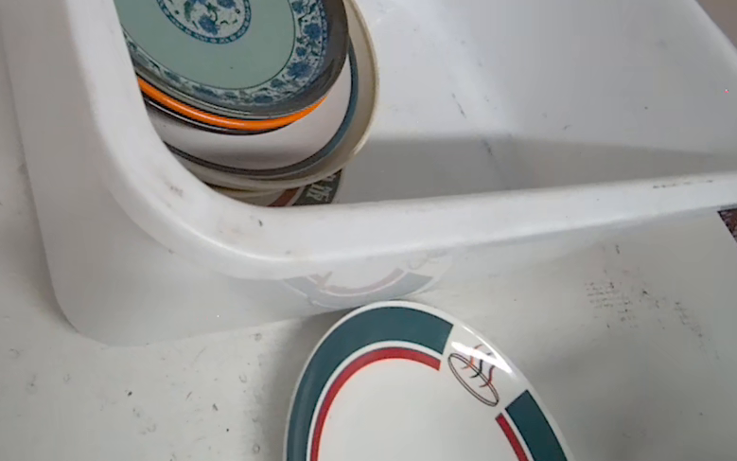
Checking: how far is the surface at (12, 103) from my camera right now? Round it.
28 cm
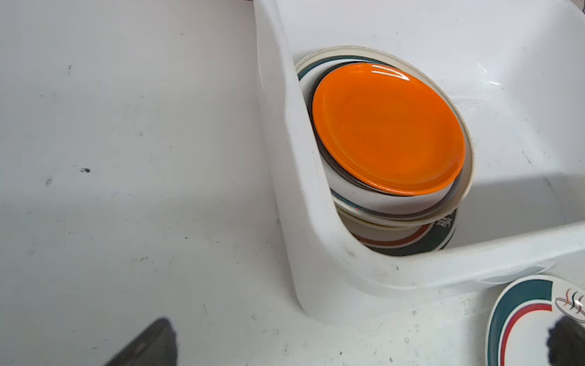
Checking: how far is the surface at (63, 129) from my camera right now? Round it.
36 cm
